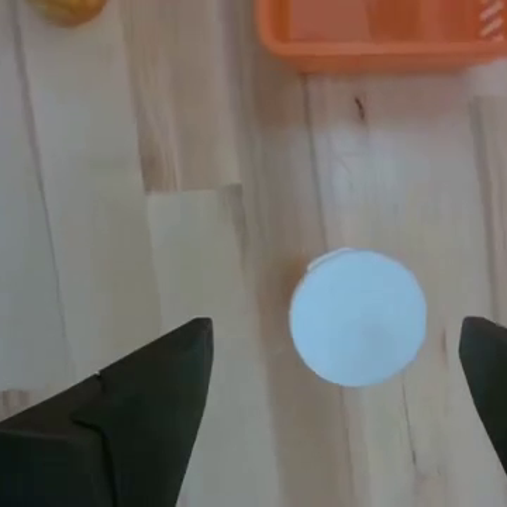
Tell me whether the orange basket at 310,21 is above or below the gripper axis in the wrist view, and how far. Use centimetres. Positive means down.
-8

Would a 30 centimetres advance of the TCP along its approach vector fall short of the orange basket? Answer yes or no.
no

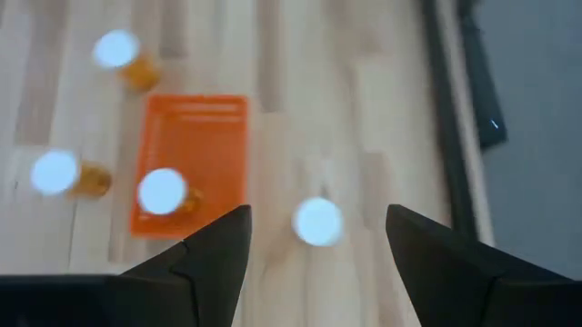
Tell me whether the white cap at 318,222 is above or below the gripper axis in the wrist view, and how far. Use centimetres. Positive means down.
9

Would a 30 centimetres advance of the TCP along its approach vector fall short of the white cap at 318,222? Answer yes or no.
no

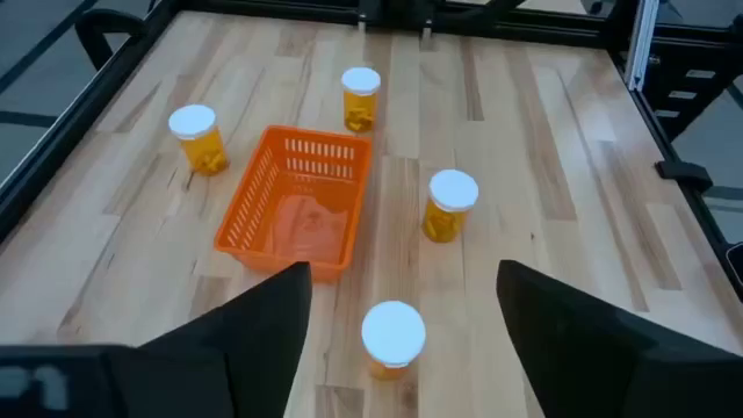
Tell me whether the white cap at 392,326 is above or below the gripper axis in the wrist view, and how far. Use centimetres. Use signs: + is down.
11

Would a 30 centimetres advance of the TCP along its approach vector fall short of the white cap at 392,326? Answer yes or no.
no

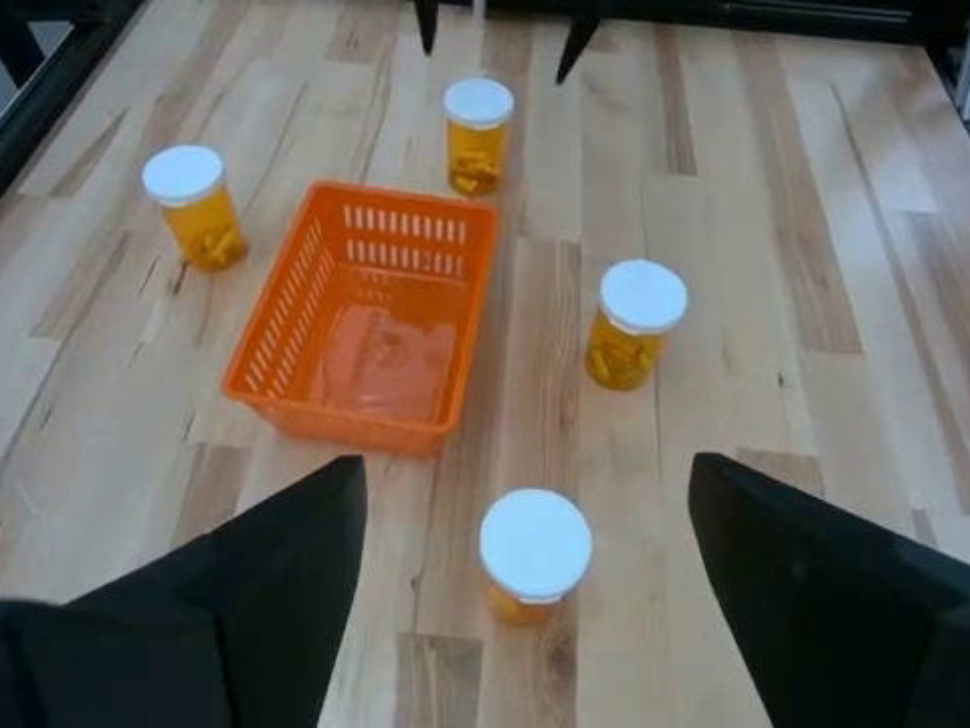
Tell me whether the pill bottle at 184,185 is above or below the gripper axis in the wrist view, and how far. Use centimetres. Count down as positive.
-3

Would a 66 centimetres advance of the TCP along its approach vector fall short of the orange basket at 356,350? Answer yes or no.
no

